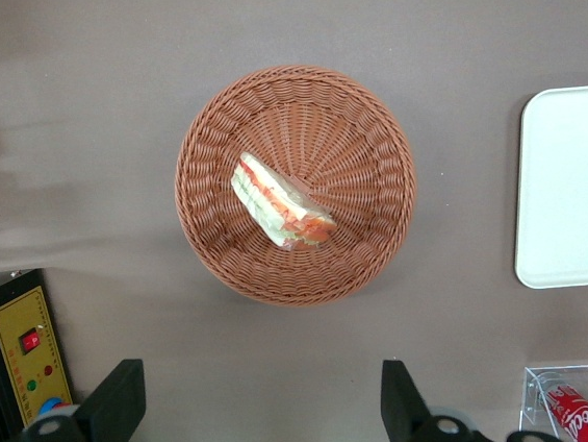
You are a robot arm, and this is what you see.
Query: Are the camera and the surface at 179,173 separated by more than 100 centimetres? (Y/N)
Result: N
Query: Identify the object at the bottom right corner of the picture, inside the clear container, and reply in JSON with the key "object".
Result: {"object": "red soda can"}
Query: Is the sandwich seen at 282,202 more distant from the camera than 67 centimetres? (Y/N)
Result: N
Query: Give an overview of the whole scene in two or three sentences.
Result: The view looks down on a gray surface with a woven brown basket holding a wrapped sandwich. A white tray lies at the right edge, with a red can in a clear container below it. At the lower left is a yellow and black panel with a red switch, and the dark gripper fingers show along the bottom edge.
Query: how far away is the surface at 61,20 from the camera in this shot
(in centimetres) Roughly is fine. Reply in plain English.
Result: Approximately 52 centimetres.
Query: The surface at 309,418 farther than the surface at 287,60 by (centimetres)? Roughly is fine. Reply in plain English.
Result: by 10 centimetres
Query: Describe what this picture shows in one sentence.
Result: A wrapped sandwich sits in a round wicker basket on a gray surface, with a white tray, a red can and a yellow control panel around it.
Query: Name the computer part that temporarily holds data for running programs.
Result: RAM
